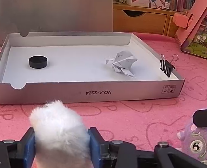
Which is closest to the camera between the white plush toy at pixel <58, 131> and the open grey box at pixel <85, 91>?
That's the white plush toy.
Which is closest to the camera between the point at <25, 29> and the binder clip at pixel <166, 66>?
That's the binder clip at pixel <166, 66>.
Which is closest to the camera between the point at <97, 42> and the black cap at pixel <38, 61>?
That's the black cap at pixel <38, 61>.
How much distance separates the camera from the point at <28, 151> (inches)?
Looks like 3.9 inches.
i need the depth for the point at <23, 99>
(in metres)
It's about 0.264 metres away.
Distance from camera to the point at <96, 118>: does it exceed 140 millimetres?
Yes
